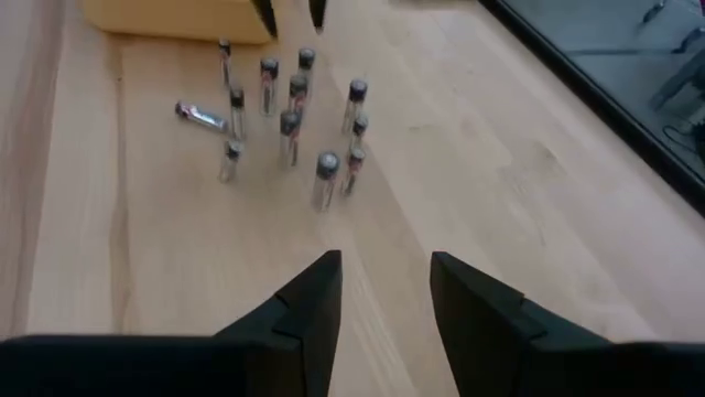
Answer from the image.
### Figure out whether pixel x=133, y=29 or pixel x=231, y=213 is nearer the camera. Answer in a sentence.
Between pixel x=231, y=213 and pixel x=133, y=29, the one more in the foreground is pixel x=231, y=213.

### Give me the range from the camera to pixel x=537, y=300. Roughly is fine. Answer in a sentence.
The depth of pixel x=537, y=300 is 25 cm.

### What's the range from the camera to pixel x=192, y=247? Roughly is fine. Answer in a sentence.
The z-distance from the camera to pixel x=192, y=247 is 22 cm.

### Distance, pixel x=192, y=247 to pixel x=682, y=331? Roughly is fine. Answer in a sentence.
In the real scene, pixel x=192, y=247 and pixel x=682, y=331 are separated by 35 cm, point to point.

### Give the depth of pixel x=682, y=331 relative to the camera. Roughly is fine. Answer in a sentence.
The picture puts pixel x=682, y=331 at a depth of 26 cm.

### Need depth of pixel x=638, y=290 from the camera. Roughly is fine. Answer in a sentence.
Measured from the camera, pixel x=638, y=290 is 27 cm away.

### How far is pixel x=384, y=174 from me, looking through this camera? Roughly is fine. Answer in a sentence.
The distance between the lens and pixel x=384, y=174 is 29 cm.

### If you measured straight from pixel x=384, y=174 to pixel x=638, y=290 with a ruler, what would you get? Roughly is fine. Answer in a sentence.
Taking depth into account, pixel x=384, y=174 and pixel x=638, y=290 are 22 cm apart.

